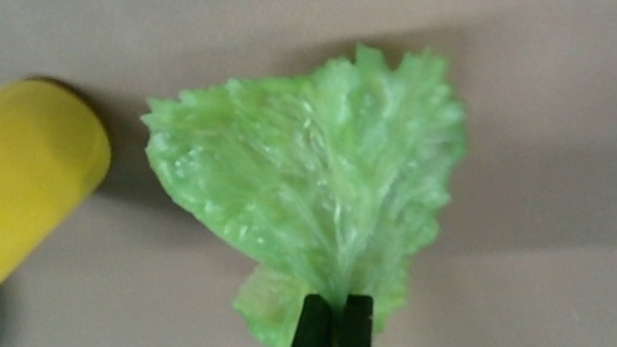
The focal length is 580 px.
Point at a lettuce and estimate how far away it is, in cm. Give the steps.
Pixel: (318, 170)
Edges: (292, 77), (346, 295)
Size in the image = sqrt((346 - 292)**2 + (295 - 77)**2) = 225 px
True size ~ 5.9 cm
Distance from the camera = focal length * true size / size in the image = 580 * 5.9 / 225 = 15.2 cm
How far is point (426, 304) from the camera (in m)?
0.221
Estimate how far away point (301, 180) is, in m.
0.150
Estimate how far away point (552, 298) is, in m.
0.210
